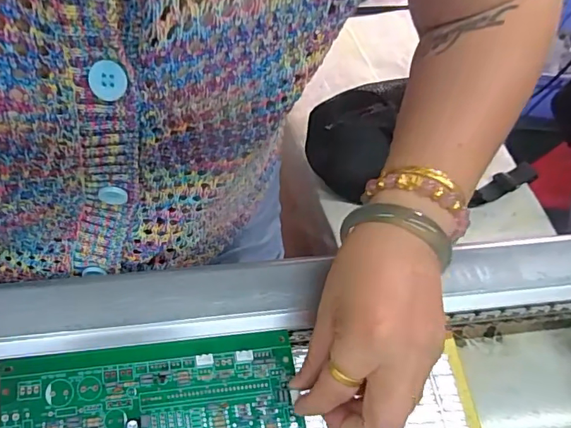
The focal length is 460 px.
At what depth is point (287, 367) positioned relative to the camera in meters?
0.286

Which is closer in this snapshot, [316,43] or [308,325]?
[316,43]

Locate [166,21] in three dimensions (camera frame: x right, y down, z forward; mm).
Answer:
(-53, -80, 206)

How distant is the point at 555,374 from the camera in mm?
452

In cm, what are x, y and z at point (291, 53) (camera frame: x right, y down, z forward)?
(0.0, -7.5, 24.5)

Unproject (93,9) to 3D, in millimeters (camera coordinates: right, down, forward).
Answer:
(-81, -83, 195)

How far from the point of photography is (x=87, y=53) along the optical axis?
0.204 metres

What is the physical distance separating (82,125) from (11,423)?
172mm

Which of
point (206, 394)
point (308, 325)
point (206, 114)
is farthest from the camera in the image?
point (308, 325)

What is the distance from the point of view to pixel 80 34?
7.85 inches

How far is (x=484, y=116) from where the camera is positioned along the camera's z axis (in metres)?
0.325

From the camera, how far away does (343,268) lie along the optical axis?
10.54 inches

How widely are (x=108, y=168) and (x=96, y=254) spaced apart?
70mm

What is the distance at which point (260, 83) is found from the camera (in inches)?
9.59

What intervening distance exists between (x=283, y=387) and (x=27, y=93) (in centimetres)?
21.1

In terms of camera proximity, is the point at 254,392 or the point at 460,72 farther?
the point at 460,72

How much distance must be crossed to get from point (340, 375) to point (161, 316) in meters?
0.113

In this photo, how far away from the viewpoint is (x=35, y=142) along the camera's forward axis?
20.5 centimetres

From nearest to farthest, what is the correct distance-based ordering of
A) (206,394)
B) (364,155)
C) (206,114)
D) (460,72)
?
(206,114), (206,394), (460,72), (364,155)

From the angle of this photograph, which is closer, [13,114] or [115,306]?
[13,114]

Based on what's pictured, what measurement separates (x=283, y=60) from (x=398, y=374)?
6.39 inches

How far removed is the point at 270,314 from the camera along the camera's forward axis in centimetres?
29.9

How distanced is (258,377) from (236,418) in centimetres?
2.9
